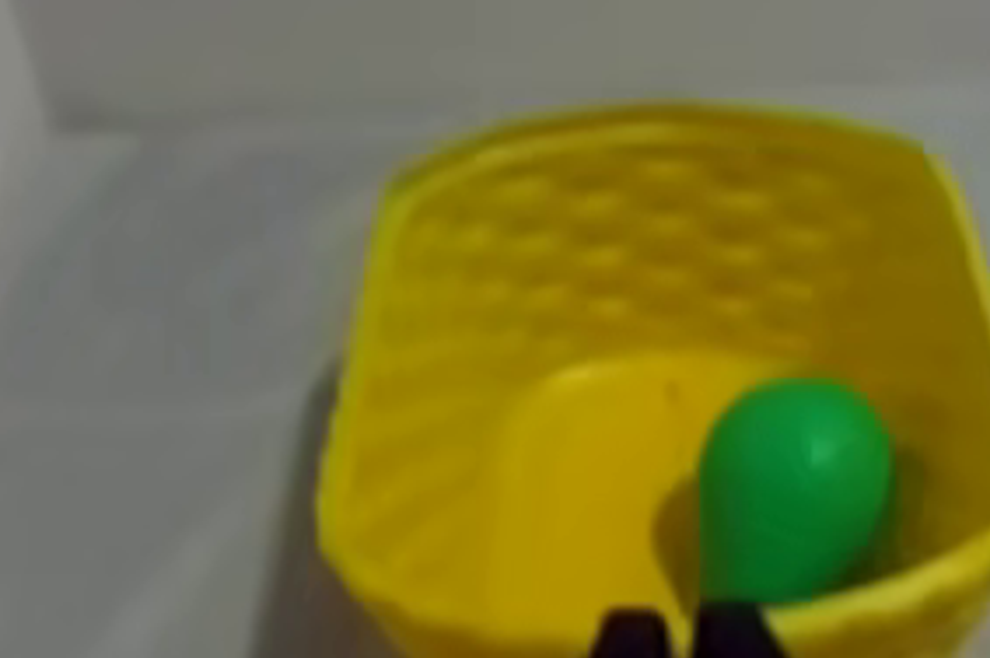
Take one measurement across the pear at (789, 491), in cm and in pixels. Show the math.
Actual span: about 6.3 cm
Endpoints: (697, 491), (893, 491)
Span in pixels = 893 - 697 = 196 px
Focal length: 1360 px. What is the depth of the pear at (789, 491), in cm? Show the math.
Distance from the camera = focal length * actual span / span in pixels = 1360 * 6.3 / 196 = 43.7 cm
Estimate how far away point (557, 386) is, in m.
0.530
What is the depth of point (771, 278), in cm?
51.7
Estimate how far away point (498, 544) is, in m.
0.476
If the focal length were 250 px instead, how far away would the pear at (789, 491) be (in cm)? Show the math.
Distance from the camera = focal length * actual span / span in pixels = 250 * 6.3 / 196 = 8.0 cm
